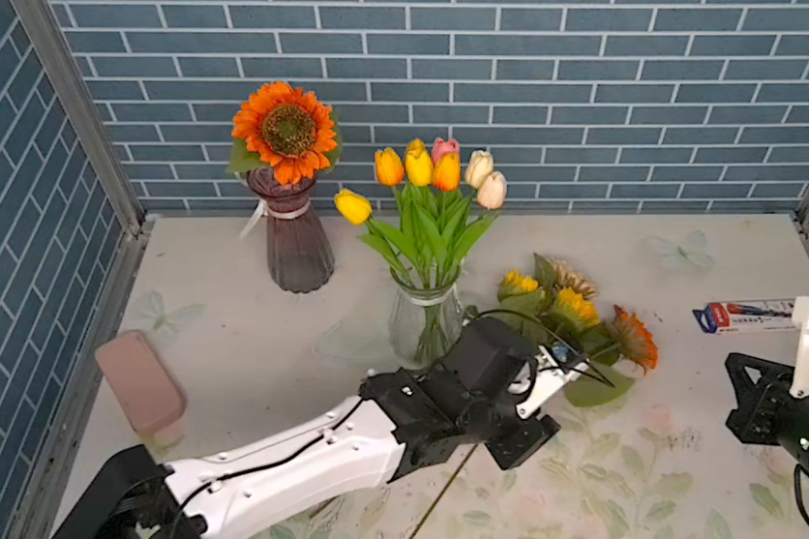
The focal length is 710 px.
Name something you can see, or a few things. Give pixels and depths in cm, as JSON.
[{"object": "orange yellow tulip", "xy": [419, 162], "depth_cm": 86.2}, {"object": "red orange tulip", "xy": [444, 168], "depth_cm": 84.4}, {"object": "white tulip", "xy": [478, 166], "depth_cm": 86.5}, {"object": "beige daisy flower", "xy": [565, 276], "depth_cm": 106.7}, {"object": "purple glass vase", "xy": [299, 257], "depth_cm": 108.0}]
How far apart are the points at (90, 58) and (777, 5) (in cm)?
97.5
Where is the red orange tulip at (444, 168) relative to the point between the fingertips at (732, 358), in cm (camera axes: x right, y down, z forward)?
-29.3, -21.1, 11.8
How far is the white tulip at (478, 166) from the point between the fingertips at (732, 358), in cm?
36.0
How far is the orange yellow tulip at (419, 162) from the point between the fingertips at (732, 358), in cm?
41.5
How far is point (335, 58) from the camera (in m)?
1.036
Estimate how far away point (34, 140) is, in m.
0.985
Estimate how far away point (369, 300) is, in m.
1.118
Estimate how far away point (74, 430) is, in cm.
99.6
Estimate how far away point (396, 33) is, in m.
1.007
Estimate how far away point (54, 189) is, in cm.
103.8
